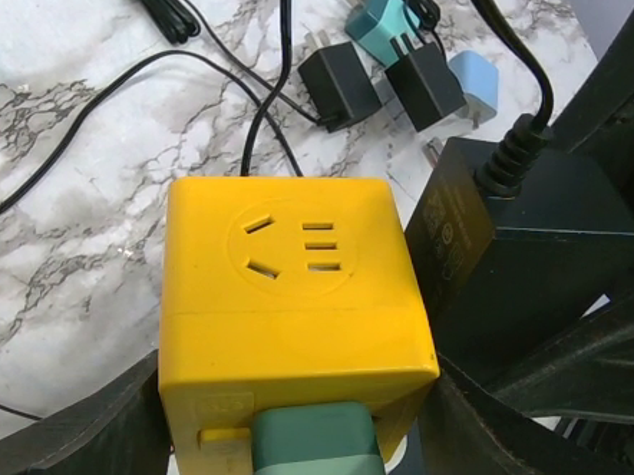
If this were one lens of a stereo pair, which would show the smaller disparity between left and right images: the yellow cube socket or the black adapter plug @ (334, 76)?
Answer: The black adapter plug.
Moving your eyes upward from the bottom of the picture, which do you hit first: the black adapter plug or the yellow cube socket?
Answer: The yellow cube socket.
